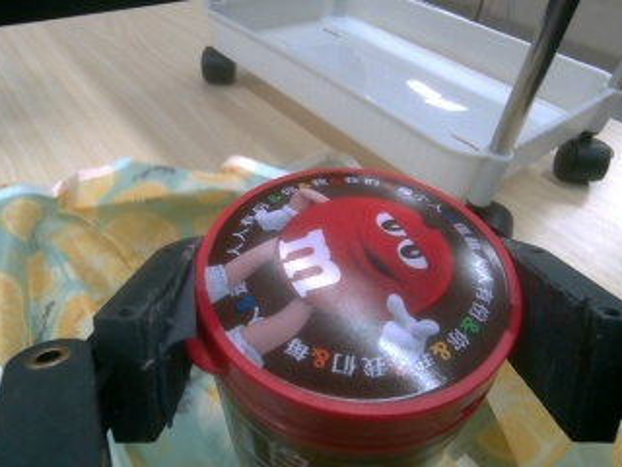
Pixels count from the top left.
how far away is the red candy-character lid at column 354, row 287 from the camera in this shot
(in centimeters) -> Around 7.9cm.
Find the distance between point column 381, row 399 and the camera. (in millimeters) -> 65mm, roughly.
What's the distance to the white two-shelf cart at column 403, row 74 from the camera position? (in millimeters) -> Looks like 405mm.
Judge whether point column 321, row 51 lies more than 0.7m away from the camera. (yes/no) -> no
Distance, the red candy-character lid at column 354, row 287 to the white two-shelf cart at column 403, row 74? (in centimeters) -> It comes to 37.3cm.
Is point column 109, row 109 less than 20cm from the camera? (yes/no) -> no
